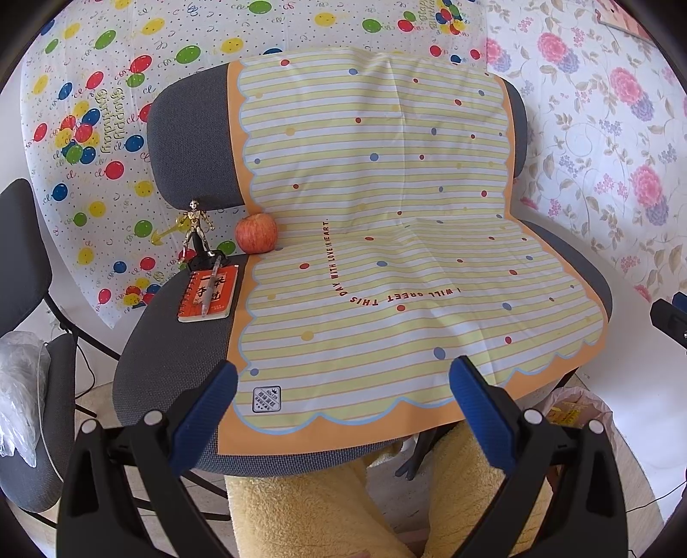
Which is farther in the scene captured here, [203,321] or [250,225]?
[250,225]

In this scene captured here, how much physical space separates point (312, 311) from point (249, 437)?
0.169 metres

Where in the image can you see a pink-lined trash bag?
(576, 408)

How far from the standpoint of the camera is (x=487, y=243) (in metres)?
0.443

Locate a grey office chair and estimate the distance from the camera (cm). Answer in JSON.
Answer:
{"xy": [172, 369], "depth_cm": 25.6}

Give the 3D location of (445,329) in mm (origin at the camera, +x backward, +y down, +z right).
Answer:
(-285, 46, 119)

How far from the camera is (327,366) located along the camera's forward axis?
264 mm

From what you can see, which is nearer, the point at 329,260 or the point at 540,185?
the point at 329,260

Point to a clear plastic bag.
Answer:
(22,386)

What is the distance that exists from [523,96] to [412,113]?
0.556 m

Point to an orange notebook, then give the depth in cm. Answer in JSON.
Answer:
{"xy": [224, 295], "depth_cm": 34.4}

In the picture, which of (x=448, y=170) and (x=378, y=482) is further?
(x=378, y=482)

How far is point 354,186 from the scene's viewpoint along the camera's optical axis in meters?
0.439

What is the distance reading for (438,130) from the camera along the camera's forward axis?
0.415m

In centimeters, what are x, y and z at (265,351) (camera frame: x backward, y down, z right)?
(-28.4, 7.0, -8.6)

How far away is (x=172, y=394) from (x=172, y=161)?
379mm

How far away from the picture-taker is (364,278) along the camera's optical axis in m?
0.358

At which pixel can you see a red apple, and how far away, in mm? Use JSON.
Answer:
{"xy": [256, 233], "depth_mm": 414}

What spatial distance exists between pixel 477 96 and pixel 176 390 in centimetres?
71.7

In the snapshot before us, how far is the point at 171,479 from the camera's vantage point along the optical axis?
0.041 meters

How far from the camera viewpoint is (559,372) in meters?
0.250

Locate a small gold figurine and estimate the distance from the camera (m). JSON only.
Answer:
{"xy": [196, 228], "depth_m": 0.393}

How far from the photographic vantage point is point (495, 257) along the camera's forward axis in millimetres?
404
